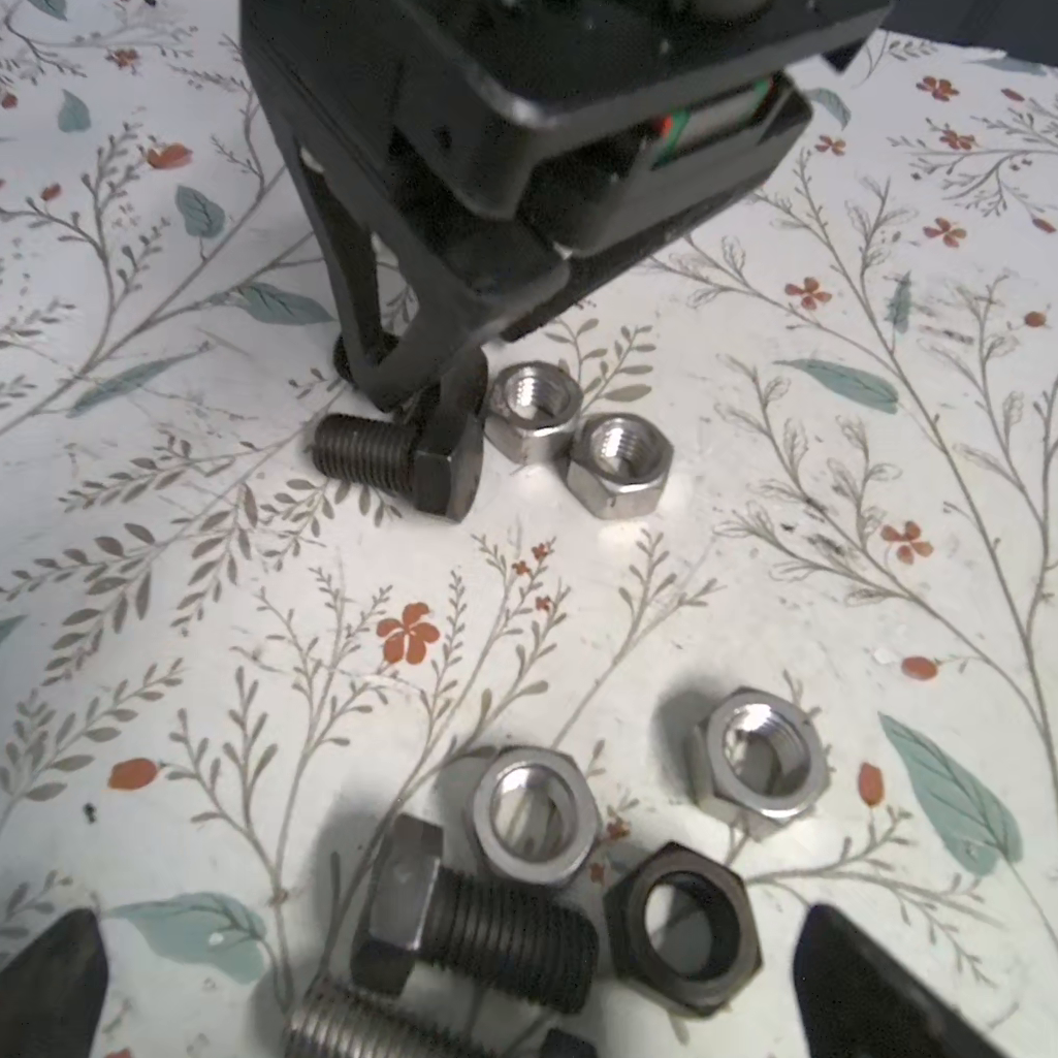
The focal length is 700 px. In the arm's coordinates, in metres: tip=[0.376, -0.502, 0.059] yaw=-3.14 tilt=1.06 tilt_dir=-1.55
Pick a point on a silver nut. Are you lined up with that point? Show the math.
Silver nut: pixel (623, 453)
Spot straight below the gripper: (445, 973)
Error right in the image ≈ 0.047 m
Error up in the image ≈ 0.112 m
Image right, in the arm's axes = (cos(yaw), sin(yaw)) = (cos(-3.14), sin(-3.14)) = (-1.000, -0.002)
Image up, in the arm's axes = (-sin(yaw), cos(yaw)) = (0.002, -1.000)
Move = error right * image right + error up * image up = 0.047 * (-1.000, -0.002) + 0.112 * (0.002, -1.000) = (-0.047, -0.112) m
Target = tip + move = (0.376, -0.502) + (-0.047, -0.112) = (0.329, -0.614) m
Length of the move = sqrt((-0.047)^2 + (-0.112)^2) = 0.121 m
Lined up (within 0.02 m)? 0.121 >= 0.02, so no
